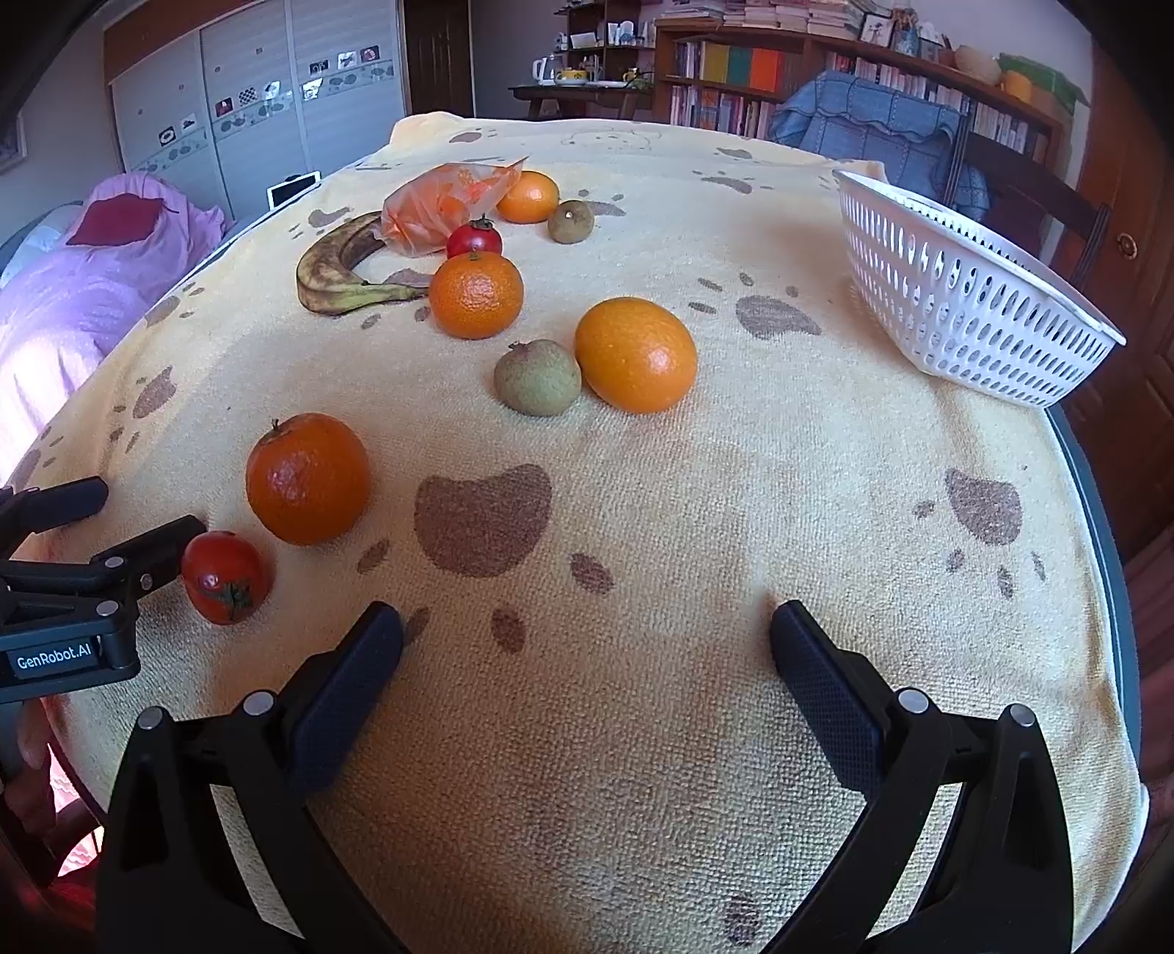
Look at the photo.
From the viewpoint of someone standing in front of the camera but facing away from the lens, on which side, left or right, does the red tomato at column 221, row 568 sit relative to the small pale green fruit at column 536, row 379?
left
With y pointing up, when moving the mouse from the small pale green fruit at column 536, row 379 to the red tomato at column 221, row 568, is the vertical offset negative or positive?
negative
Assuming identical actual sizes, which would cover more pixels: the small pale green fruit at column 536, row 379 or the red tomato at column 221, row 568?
the red tomato
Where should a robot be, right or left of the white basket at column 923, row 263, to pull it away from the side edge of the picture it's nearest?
left
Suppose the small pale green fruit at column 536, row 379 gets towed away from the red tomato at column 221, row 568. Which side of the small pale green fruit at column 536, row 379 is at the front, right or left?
right
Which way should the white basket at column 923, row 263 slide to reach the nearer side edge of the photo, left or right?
right
